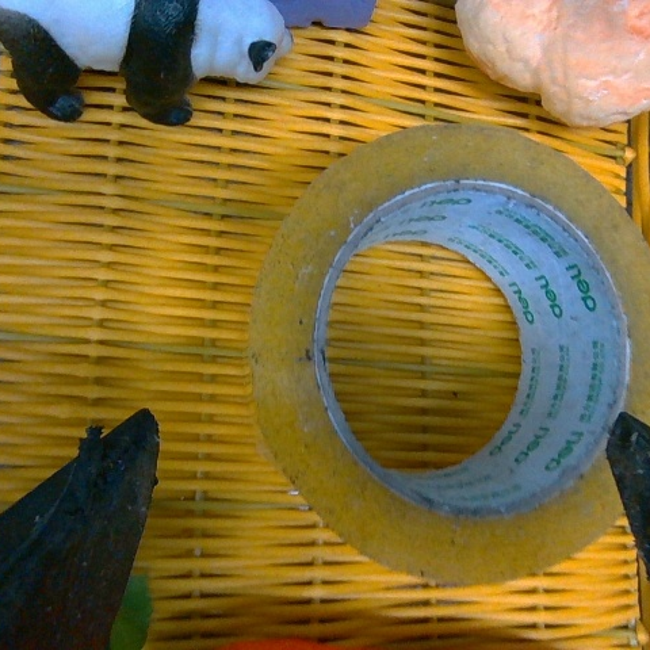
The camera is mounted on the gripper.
Give me the side offset to the panda toy, measured from the fingertips.
1) right by 5.1 centimetres
2) left by 5.1 centimetres
2
What is the depth gap between the gripper fingertips and the panda toy, along the approach direction only?
1) 7.2 centimetres
2) 3.4 centimetres
1
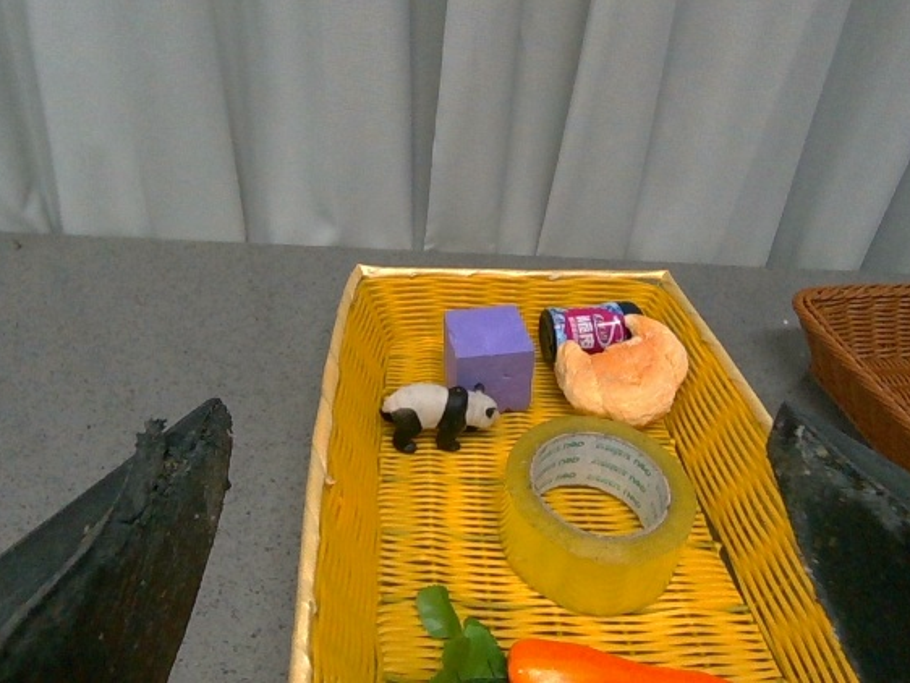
Give me the side offset to the tape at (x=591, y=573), measured from the fingertips.
1) right by 7.3 centimetres
2) left by 7.3 centimetres
1
What is the depth gap between the gripper fingertips and the panda toy, along the approach direction only?
1) 26.8 centimetres
2) 3.7 centimetres
3) 7.2 centimetres
4) 13.9 centimetres
1
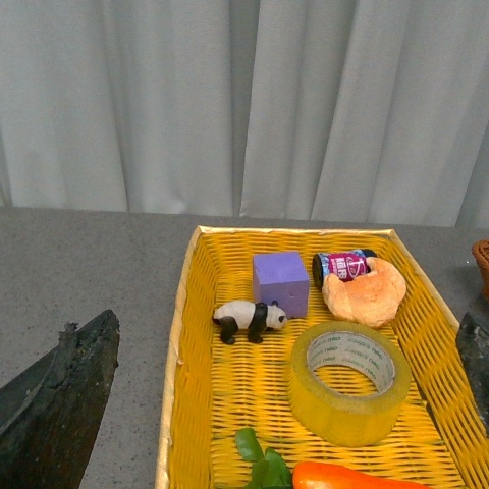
Give me the side offset to the panda toy, measured from the fingertips.
left by 2.0 centimetres
What is the depth gap between the gripper fingertips and the panda toy, along the approach direction only?
1) 16.0 centimetres
2) 44.7 centimetres
3) 9.6 centimetres
4) 26.8 centimetres
4
